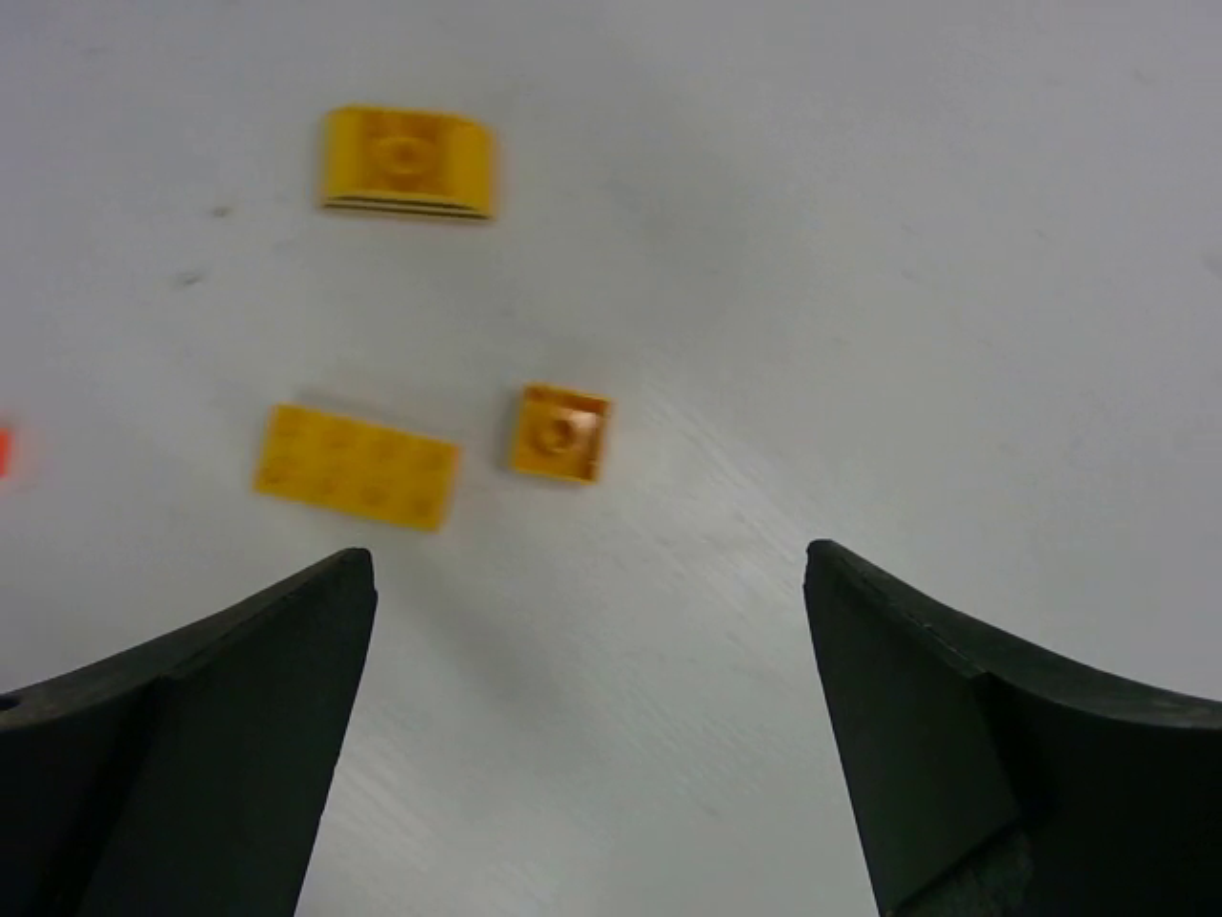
Q: Tell me if the small orange-red lego at pixel 562,425 would slide into a 2 cm opening without touching the sides.
A: No.
Q: How far does the square yellow brick at pixel 417,163 extend at its longest? No need to be exact. Reply in plain English.
A: Judging from the image, the square yellow brick at pixel 417,163 is about 6 cm long.
Q: gripper aperture needed for the square yellow brick at pixel 417,163? No need to be exact. Reply in plain English.
A: The breadth of the square yellow brick at pixel 417,163 is about 4 cm.
Q: In this picture, how far from the camera is the small orange-red lego at pixel 562,425? No need to be exact. Reply in plain English.
A: The distance between the lens and the small orange-red lego at pixel 562,425 is 27 cm.
